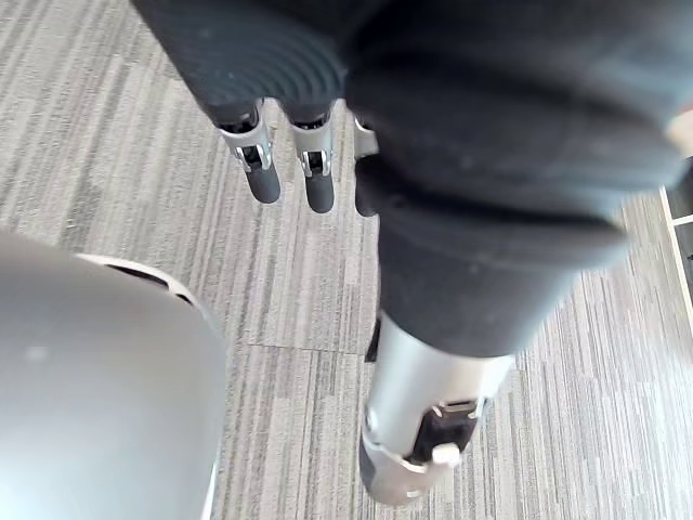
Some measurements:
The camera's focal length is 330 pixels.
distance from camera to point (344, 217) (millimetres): 818
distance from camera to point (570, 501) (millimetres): 1165
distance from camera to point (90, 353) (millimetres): 101
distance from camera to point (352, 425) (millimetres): 703
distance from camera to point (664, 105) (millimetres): 43
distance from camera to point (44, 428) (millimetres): 87
